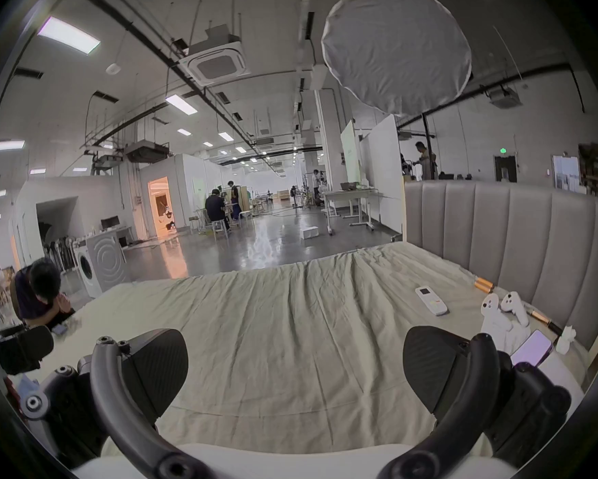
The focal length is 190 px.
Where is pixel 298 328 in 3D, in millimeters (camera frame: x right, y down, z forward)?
(-2, 251, 508)

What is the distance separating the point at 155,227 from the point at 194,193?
2.039m

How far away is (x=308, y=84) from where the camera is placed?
5167 mm

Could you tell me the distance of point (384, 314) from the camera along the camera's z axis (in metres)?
0.495

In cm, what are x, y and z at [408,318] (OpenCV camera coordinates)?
(30.3, 21.9, 45.5)

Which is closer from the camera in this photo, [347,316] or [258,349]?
[258,349]

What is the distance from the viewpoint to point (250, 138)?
23.867ft

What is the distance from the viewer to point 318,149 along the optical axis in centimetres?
693.8

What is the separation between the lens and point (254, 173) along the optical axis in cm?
714.5

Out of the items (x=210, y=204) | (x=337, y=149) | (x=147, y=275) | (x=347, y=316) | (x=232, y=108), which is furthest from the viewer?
(x=232, y=108)

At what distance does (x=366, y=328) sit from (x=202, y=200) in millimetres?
7845

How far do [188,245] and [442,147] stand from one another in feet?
32.881

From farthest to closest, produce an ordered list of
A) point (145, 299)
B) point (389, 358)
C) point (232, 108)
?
1. point (232, 108)
2. point (145, 299)
3. point (389, 358)

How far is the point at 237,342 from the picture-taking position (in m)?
0.470

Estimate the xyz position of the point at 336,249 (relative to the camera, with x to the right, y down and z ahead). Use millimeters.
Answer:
(507, 141, 2595)

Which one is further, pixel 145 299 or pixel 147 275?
pixel 147 275

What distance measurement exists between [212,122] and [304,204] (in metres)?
4.790

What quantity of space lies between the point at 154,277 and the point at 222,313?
2.768 meters

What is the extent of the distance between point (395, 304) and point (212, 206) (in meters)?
4.288

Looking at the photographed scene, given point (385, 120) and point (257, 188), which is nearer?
point (385, 120)

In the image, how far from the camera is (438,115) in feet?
19.112

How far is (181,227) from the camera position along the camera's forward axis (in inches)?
251.80

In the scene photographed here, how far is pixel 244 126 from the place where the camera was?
23.441ft
